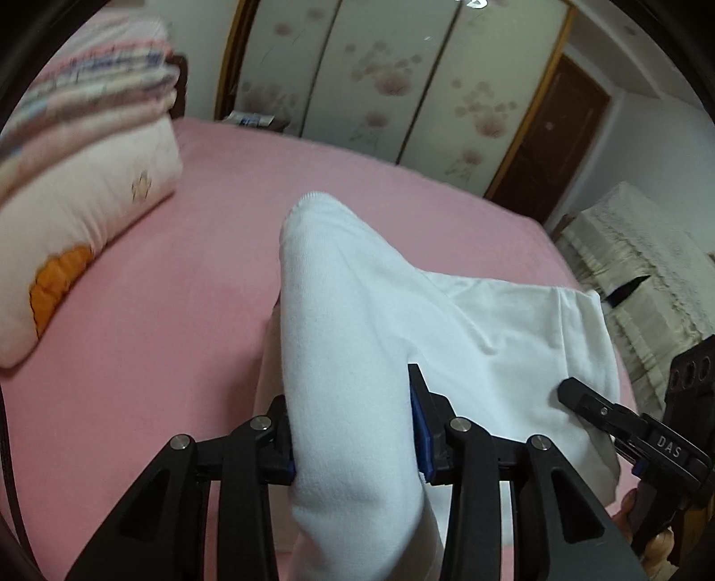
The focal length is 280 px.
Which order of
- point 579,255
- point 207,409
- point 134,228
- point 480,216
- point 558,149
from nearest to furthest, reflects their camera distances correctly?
point 207,409, point 134,228, point 480,216, point 579,255, point 558,149

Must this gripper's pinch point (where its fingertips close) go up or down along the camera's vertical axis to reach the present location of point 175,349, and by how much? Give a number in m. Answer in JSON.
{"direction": "down", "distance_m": 0.039}

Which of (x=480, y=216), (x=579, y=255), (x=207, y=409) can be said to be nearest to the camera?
(x=207, y=409)

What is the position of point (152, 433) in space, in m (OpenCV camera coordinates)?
(-0.280, 0.180, 0.269)

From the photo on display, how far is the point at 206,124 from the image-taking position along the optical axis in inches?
41.76

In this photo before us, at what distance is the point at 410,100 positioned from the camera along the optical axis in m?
1.444

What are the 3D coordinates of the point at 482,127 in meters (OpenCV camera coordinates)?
(0.869, -1.206, 1.467)

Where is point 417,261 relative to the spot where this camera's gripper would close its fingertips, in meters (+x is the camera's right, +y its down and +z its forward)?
(0.161, -0.144, 0.579)

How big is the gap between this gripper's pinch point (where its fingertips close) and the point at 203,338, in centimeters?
36.3

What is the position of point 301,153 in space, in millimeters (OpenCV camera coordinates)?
(-232, -637, 1036)

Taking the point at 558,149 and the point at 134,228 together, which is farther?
the point at 558,149

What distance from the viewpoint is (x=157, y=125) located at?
0.426 m

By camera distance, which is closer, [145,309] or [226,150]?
[145,309]

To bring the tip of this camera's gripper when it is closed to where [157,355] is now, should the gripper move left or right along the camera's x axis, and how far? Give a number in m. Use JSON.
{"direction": "left", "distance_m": 0.312}

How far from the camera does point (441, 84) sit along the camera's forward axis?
51.81 inches

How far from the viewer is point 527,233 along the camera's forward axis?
111.8cm

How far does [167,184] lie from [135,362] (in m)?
0.471

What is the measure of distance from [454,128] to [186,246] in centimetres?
180.2

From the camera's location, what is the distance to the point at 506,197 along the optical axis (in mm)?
2362

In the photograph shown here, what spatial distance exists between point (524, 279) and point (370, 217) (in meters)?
0.554

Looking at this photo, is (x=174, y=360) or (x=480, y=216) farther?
(x=480, y=216)

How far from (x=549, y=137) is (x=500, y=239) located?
2.034 meters

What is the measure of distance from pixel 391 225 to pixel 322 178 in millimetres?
319

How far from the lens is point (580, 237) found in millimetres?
1372

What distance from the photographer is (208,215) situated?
23.98 inches

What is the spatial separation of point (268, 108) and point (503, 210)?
1747 millimetres

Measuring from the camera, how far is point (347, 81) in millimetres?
1402
